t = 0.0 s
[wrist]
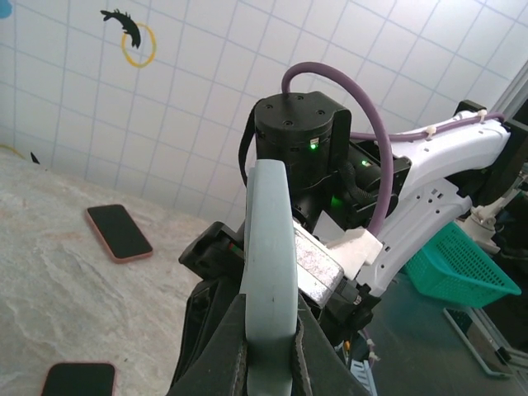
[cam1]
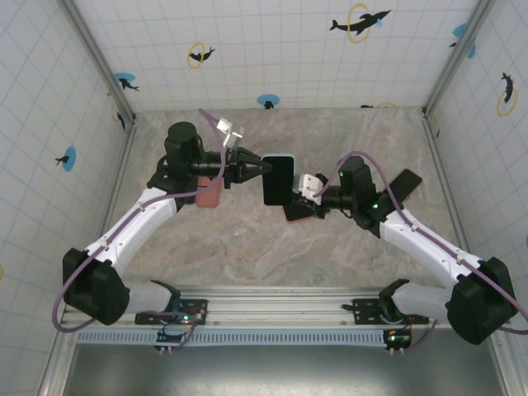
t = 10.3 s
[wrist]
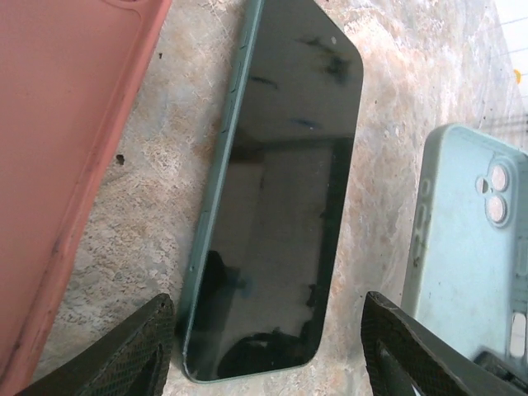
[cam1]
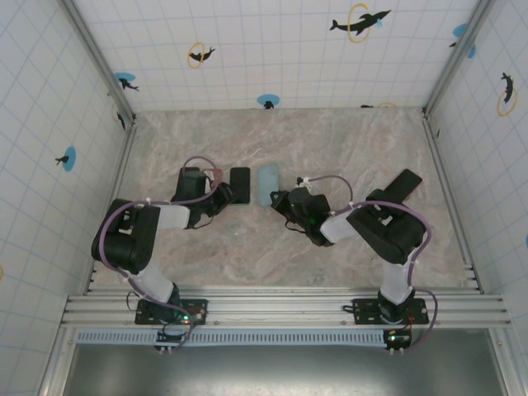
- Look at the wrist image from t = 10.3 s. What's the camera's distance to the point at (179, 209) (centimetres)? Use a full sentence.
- Measured from the camera, the point at (179, 209) is 10.1 centimeters away.
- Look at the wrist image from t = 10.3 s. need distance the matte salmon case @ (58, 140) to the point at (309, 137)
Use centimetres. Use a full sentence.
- The real-world distance between the matte salmon case @ (58, 140) and the point at (309, 137) is approximately 8.8 centimeters.
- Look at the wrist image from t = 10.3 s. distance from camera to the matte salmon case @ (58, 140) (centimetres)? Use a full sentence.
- In camera coordinates, the matte salmon case @ (58, 140) has a depth of 7.3 centimeters.
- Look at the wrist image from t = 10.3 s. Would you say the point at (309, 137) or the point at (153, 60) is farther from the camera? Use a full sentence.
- Comparing the point at (153, 60) and the point at (309, 137), the more distant object is the point at (309, 137).
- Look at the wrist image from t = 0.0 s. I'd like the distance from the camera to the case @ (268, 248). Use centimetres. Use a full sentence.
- The case @ (268, 248) lies at roughly 7.8 centimeters from the camera.
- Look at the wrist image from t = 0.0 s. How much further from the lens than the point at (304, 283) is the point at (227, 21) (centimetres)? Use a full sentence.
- The additional distance from the camera to the point at (227, 21), beyond the point at (304, 283), is 46.1 centimeters.
